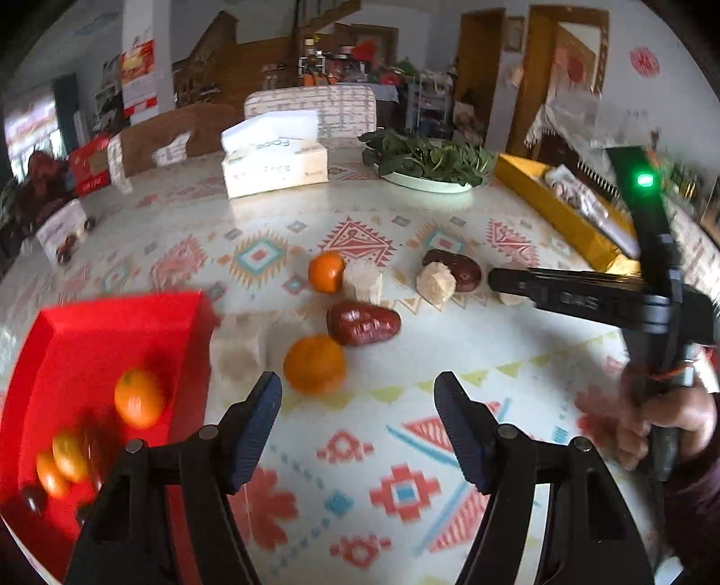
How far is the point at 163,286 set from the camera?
217 millimetres

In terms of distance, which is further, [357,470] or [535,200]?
[535,200]

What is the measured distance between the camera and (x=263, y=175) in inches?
12.46

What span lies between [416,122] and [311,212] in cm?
388.0

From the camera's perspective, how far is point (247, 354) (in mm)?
144

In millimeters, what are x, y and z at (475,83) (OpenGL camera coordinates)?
(1476, 2776, -2427)

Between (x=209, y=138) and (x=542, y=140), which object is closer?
(x=209, y=138)

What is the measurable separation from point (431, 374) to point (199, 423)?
150 mm

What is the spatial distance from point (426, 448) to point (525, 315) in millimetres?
148

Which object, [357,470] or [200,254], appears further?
[200,254]

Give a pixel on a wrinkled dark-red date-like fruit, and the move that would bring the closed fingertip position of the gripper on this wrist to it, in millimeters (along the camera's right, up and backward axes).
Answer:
(362, 323), offset (3, 23, -36)

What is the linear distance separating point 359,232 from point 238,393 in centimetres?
19.4

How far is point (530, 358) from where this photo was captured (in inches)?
7.10

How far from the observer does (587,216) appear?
0.369 m

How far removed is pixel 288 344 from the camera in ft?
0.605

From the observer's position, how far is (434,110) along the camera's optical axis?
3.063 m

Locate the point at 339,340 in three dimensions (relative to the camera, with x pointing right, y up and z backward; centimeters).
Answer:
(-1.2, -2.3, -16.9)

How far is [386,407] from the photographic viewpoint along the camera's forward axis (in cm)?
15.6
